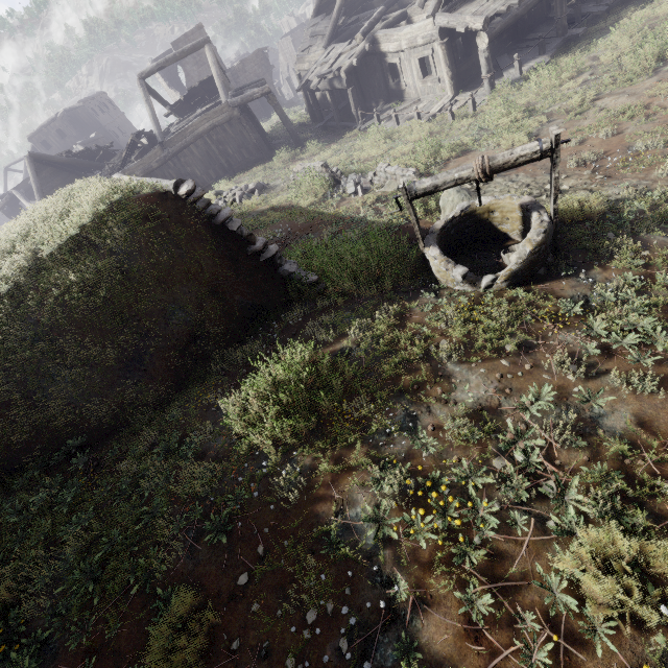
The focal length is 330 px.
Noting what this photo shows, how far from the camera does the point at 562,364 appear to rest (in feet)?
13.2

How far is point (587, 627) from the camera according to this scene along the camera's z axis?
8.17 ft

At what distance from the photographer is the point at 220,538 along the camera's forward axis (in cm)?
369

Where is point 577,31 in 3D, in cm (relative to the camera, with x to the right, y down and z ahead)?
(1064, -1320, 1459)

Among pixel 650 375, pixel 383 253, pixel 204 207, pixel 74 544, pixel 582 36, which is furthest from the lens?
pixel 582 36

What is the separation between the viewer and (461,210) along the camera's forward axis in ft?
20.7

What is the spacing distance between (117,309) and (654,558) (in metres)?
6.98

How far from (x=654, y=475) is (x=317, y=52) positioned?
2730 centimetres

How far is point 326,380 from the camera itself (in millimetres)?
5105

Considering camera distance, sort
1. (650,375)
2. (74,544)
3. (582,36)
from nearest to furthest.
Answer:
(650,375) → (74,544) → (582,36)

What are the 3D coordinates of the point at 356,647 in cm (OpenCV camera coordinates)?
(18, 258, 275)

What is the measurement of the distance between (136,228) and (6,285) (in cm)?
215

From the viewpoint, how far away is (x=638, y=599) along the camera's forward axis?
7.73ft

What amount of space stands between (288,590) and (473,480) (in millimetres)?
2120

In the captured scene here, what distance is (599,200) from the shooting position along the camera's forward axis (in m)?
6.21

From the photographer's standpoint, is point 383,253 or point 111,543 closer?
point 111,543

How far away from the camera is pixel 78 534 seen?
405 centimetres

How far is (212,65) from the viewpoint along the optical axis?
1973 cm

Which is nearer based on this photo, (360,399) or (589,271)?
(360,399)

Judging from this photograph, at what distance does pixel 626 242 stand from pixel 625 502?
4123mm

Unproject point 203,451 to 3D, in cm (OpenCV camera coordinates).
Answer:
(-186, 167, 474)

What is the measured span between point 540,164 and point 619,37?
9.39 metres

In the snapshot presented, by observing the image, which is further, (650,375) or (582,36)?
(582,36)
